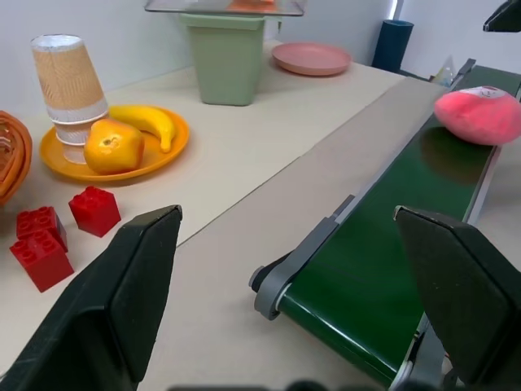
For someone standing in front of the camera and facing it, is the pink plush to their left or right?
left
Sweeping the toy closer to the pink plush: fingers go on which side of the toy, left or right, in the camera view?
left
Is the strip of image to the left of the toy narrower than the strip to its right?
yes
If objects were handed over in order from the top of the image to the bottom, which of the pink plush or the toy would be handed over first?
the pink plush
